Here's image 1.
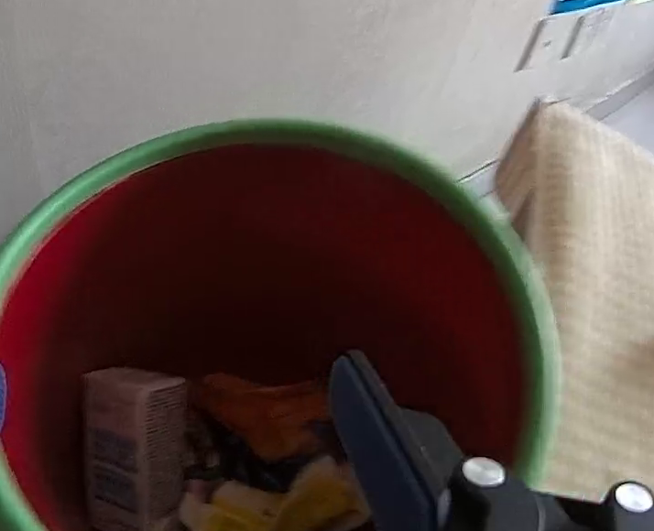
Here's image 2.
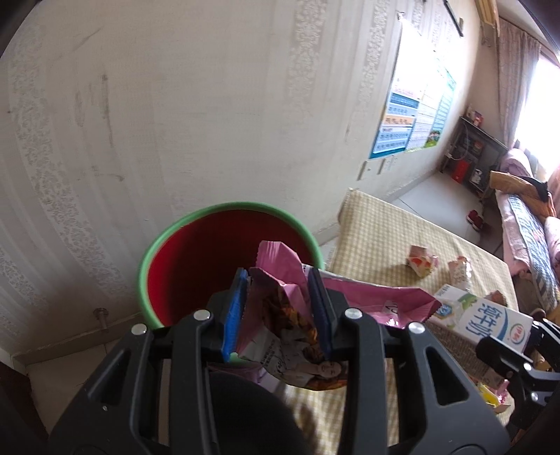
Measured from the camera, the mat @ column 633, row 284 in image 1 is 13.0 inches away.
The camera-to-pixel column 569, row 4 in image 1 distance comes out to 29.3 inches.
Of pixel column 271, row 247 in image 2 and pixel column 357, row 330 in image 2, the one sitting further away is pixel column 271, row 247 in image 2.
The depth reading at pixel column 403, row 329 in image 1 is 12.7 inches.
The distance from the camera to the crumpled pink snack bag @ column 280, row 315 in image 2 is 4.2 inches.
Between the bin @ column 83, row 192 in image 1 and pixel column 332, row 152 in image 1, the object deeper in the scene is pixel column 332, row 152 in image 1.
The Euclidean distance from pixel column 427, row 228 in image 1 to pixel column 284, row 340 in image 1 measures 5.7 inches.
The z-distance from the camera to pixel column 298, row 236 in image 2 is 12.1 inches.
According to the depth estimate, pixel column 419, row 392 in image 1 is 12.4 inches from the camera.
